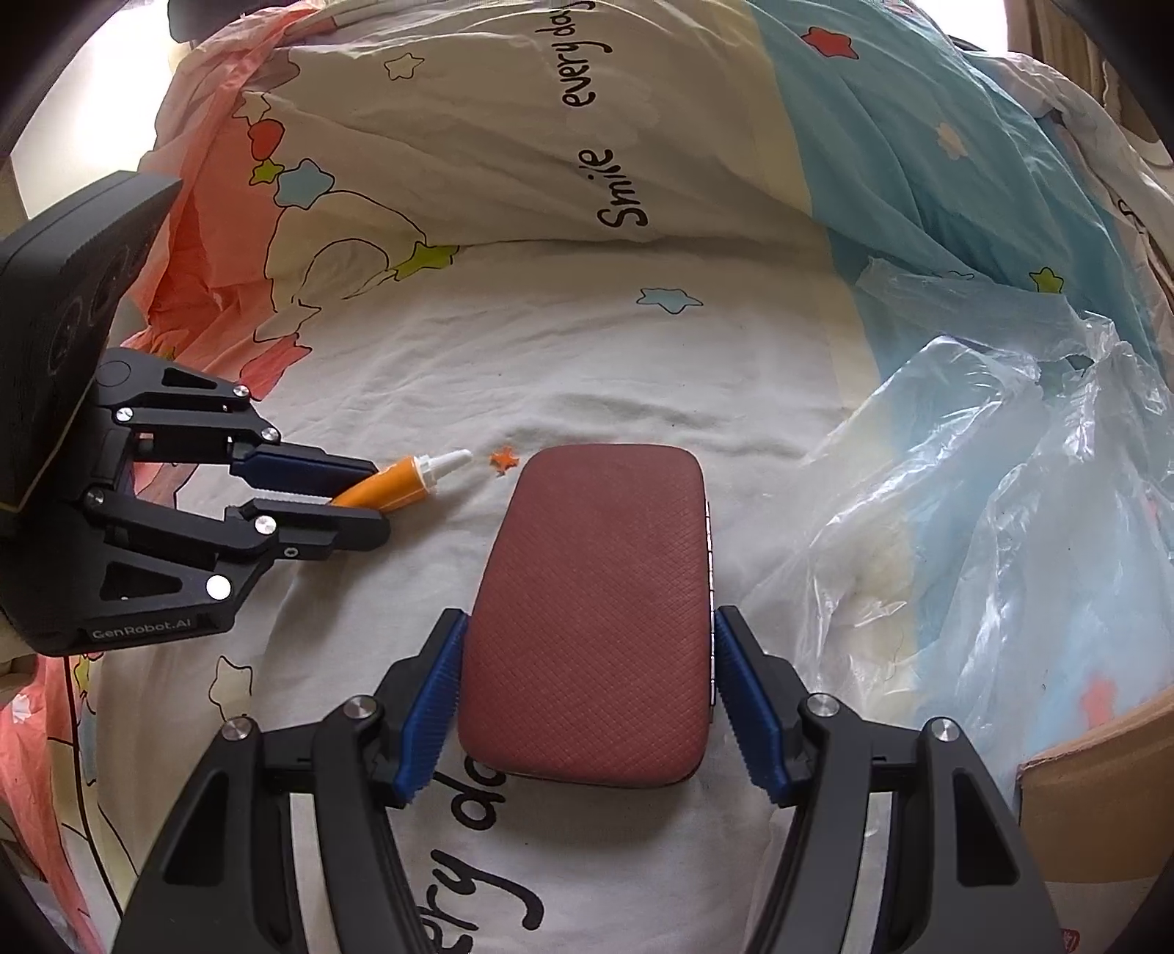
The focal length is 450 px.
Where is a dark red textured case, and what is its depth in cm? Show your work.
Location: (591, 617)
Edge pixels: (475, 603), (712, 622)
Apparent size = sqrt((712 - 475)^2 + (622 - 603)^2) = 238 px
Real size: about 6.1 cm
Depth = focal length * real size / apparent size = 450 * 6.1 / 238 = 11.5 cm
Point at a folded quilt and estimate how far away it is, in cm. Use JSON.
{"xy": [513, 147], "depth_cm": 22.1}
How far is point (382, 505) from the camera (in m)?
0.15
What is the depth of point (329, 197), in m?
0.27
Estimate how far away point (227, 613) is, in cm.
9.1
